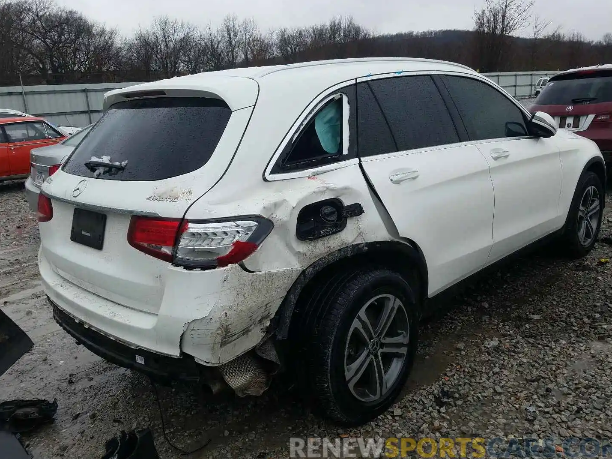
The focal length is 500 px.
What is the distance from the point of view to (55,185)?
2.60 metres

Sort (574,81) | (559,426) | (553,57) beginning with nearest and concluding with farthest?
(559,426) < (574,81) < (553,57)

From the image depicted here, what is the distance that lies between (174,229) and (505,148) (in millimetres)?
2393

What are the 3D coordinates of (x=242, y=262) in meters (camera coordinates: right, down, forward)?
(-0.25, 0.13, 1.94)

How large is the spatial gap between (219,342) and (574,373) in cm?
210

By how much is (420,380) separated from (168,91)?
2110 mm

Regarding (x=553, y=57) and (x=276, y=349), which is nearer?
(x=276, y=349)

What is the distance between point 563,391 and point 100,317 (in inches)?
95.0

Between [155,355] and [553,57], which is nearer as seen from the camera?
[155,355]

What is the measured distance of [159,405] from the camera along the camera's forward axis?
2802mm

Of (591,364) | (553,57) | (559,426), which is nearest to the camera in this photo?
(559,426)

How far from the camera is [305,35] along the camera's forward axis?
4622cm

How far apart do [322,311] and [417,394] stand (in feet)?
3.09

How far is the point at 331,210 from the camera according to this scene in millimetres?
2243

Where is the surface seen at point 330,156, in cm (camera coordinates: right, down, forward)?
(12, -35, 237)

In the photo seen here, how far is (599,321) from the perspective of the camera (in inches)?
135

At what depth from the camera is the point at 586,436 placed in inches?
93.9

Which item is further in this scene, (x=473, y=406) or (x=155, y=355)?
(x=473, y=406)

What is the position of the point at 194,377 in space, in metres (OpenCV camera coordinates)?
(-0.45, 0.60, 2.02)

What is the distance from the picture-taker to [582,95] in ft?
21.8

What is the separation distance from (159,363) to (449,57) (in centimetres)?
3614

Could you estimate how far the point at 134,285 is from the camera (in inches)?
82.4

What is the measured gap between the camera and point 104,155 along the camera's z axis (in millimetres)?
2456
